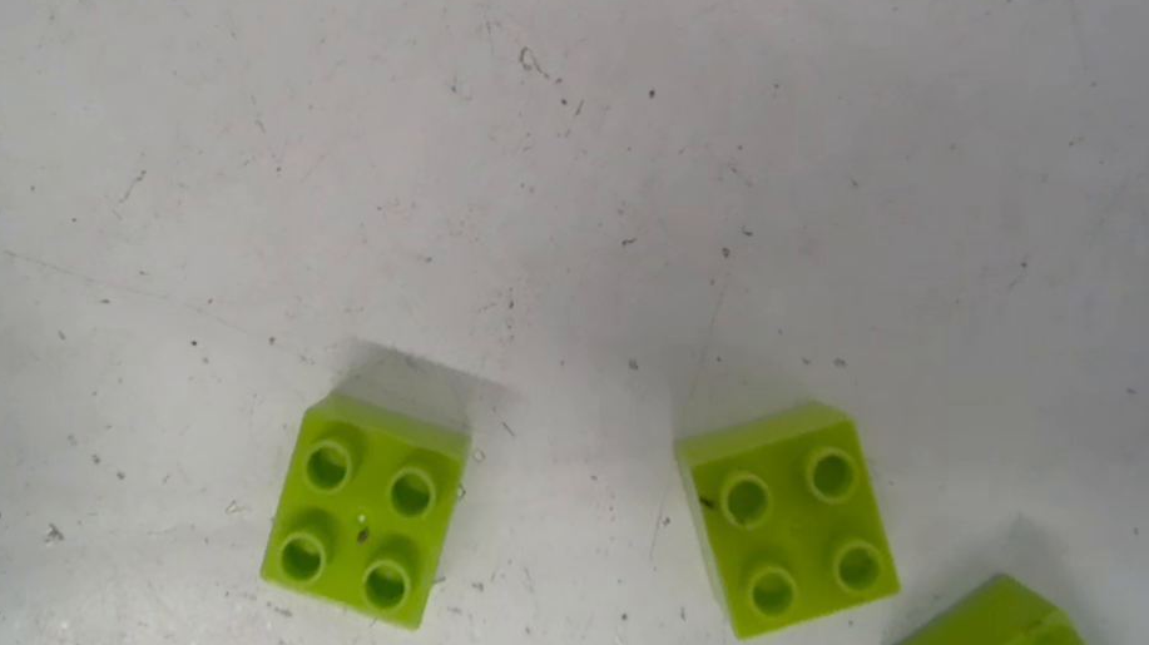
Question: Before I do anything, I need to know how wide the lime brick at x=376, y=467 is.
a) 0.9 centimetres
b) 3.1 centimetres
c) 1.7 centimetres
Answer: b

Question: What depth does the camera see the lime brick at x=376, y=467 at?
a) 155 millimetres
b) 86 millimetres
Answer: a

